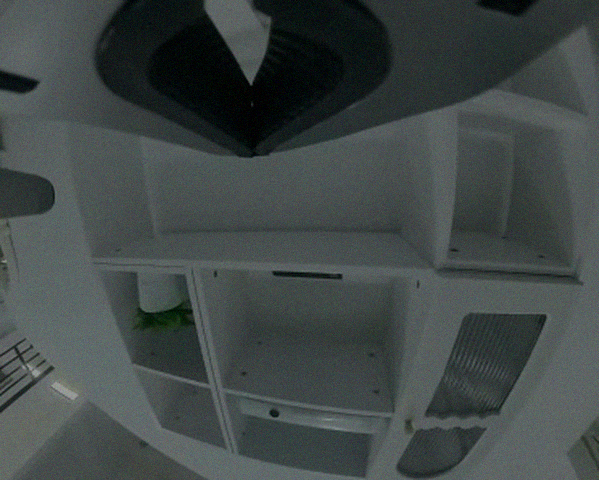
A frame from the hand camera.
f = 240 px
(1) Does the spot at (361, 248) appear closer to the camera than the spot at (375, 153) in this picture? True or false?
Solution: true
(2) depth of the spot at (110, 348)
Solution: 33.7 inches
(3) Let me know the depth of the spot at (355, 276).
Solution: 24.1 inches
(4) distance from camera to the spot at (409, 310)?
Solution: 17.2 inches
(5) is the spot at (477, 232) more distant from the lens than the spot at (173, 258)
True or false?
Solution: true
